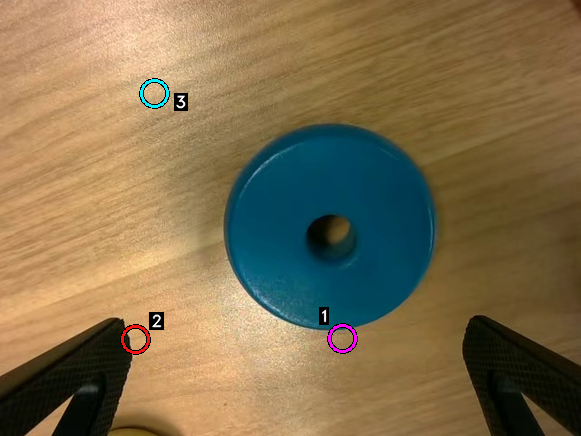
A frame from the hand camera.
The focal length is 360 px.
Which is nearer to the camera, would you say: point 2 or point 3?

point 3

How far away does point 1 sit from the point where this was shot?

about 0.139 m

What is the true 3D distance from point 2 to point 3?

about 0.095 m

